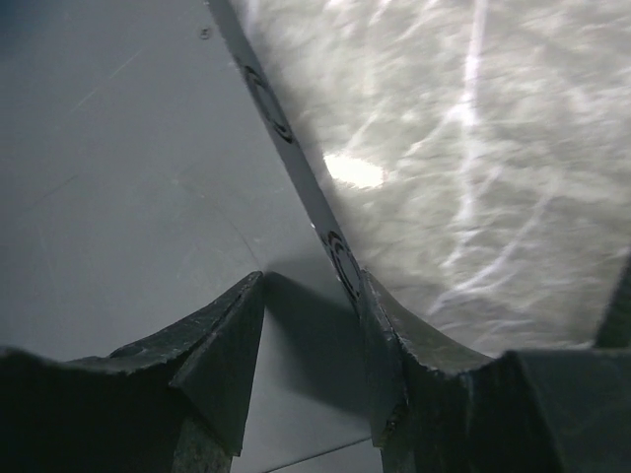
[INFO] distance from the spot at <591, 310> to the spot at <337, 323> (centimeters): 10.9
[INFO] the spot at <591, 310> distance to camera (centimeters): 16.2
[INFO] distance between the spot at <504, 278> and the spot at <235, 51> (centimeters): 15.1
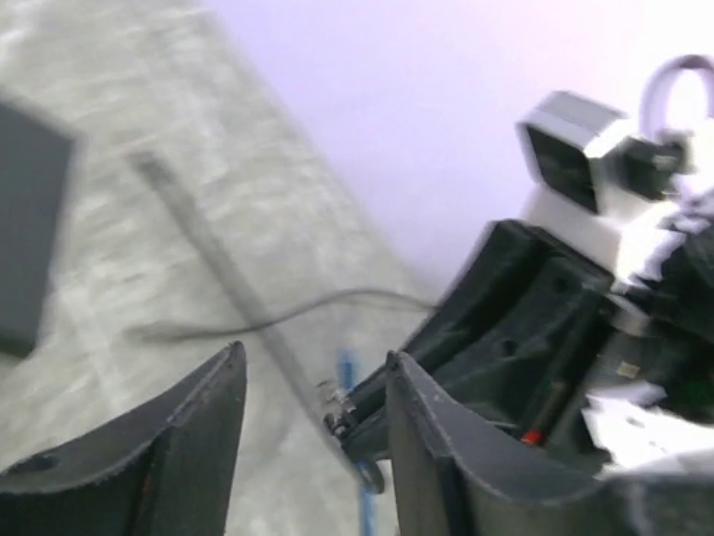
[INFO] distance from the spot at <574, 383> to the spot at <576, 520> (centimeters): 23.1
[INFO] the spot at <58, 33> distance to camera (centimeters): 45.5
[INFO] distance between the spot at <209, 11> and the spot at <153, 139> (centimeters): 28.3
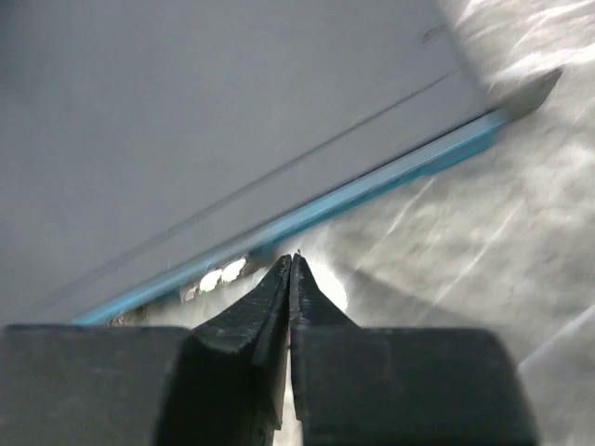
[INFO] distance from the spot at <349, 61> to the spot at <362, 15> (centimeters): 1.5
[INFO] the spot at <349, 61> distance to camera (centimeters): 12.2
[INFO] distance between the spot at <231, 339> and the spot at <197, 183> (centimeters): 9.3
